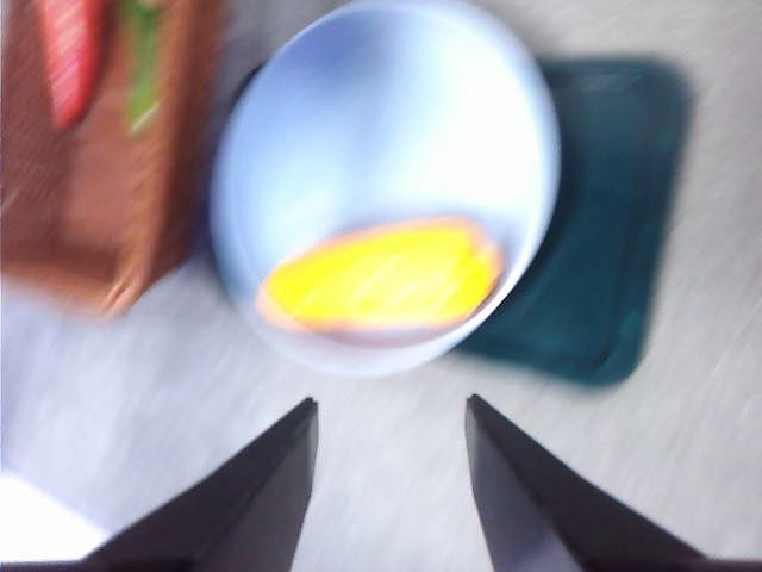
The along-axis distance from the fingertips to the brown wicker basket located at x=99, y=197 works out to 31.3 cm.
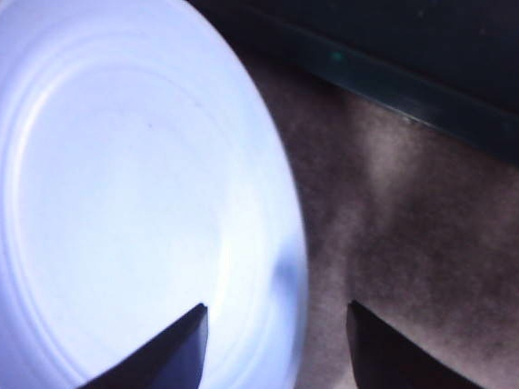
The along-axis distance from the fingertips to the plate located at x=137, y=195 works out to 5.0 cm.
